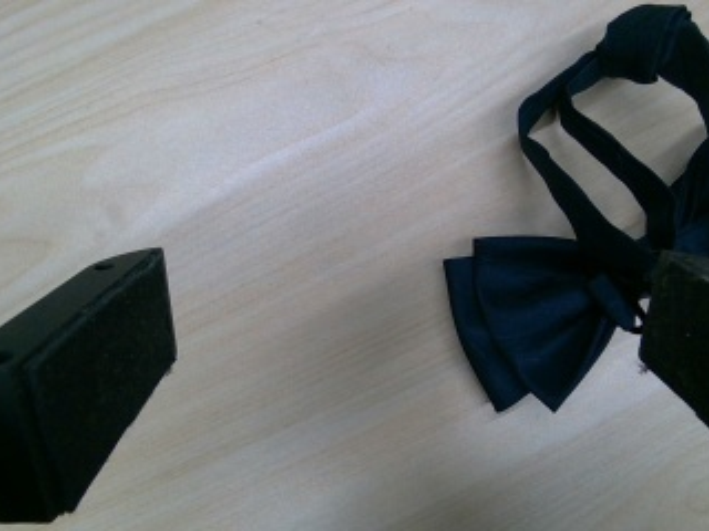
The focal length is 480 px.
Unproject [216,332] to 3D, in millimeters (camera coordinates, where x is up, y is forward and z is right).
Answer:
(-22, 159, -45)

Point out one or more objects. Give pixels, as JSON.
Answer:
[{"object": "dark navy bow tie", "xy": [614, 275]}]

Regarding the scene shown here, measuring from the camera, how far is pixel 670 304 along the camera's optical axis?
3.29 inches

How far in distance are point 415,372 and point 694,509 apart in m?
0.096

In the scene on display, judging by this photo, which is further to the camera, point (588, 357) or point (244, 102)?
point (244, 102)

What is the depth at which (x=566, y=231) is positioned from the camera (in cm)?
15.3

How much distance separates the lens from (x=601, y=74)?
147 millimetres

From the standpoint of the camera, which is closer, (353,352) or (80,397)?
(80,397)

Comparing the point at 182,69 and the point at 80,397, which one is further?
the point at 182,69

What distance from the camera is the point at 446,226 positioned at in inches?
6.13

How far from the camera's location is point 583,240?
0.135 metres

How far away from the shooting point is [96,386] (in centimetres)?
7.1

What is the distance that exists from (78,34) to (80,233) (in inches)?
2.74

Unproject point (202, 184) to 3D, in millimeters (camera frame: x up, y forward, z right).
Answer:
(27, 162, -50)

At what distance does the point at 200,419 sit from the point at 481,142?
0.129m

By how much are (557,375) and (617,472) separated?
4.1 cm

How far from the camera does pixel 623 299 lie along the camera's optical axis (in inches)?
5.11

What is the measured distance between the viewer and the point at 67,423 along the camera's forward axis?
0.065 metres
